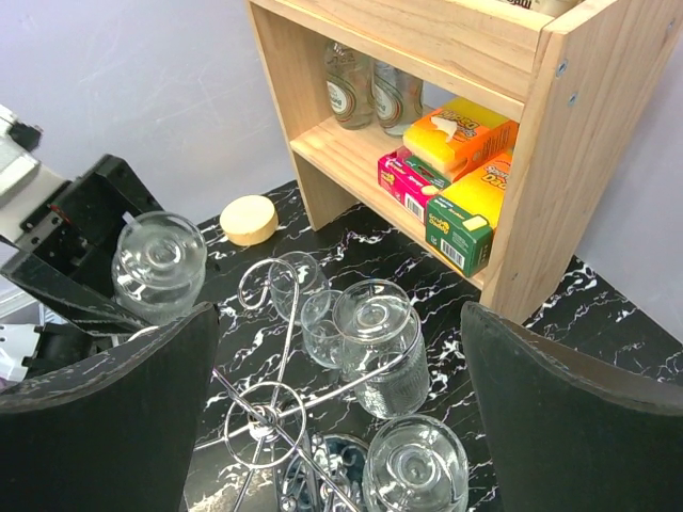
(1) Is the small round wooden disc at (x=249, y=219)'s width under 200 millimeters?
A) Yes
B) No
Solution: A) Yes
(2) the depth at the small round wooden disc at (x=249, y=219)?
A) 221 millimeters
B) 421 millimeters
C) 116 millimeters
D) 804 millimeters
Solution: D) 804 millimeters
